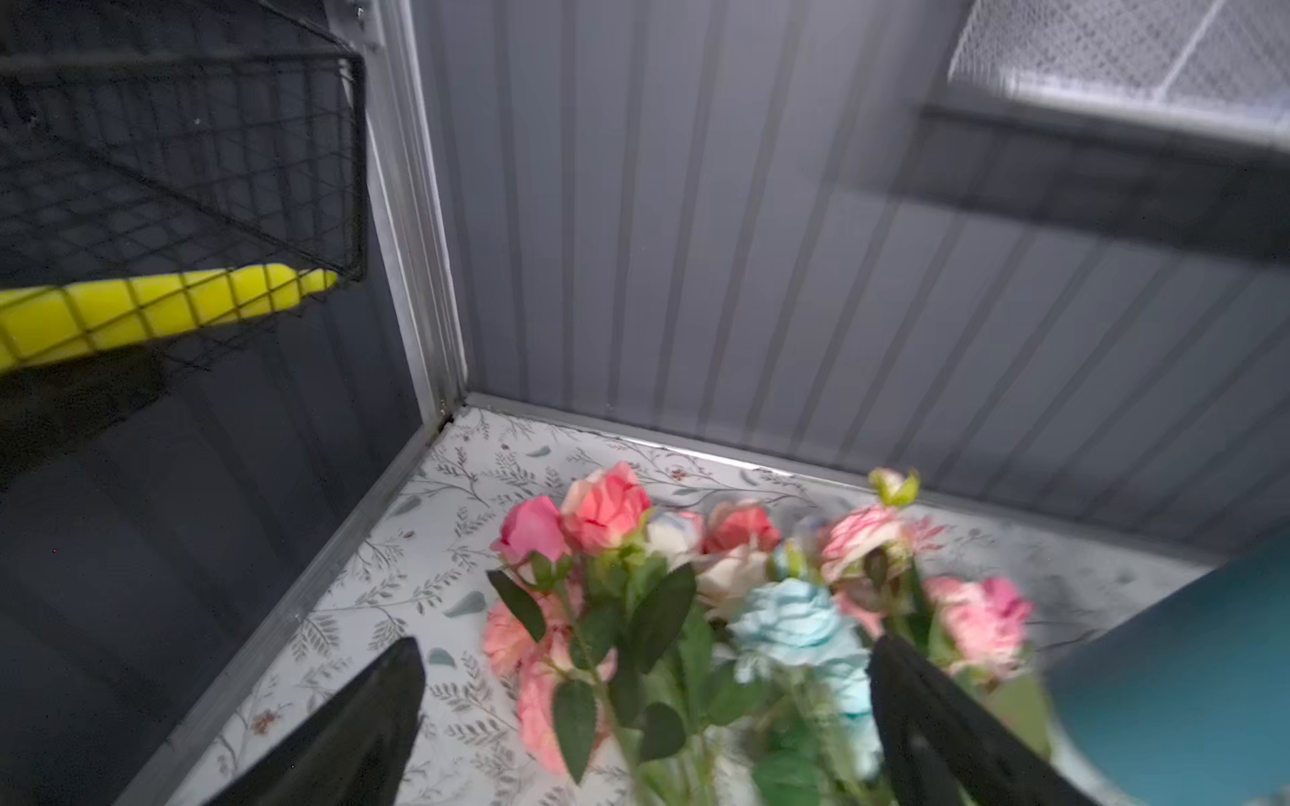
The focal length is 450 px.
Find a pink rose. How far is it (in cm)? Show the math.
Location: (607, 502)
Opposite edges: (566, 529), (644, 489)
Size in pixels = sqrt((644 - 566)^2 + (529 - 489)^2) = 88 px
Real size ≈ 6.4 cm
Depth = focal length * real size / size in pixels = 450 * 6.4 / 88 = 32.7 cm
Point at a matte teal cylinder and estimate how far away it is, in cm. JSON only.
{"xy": [1171, 698], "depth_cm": 27.8}
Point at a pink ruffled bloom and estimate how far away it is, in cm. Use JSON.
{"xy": [983, 611], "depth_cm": 30.3}
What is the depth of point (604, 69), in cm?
36.4
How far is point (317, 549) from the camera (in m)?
0.423
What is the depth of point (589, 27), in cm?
35.1
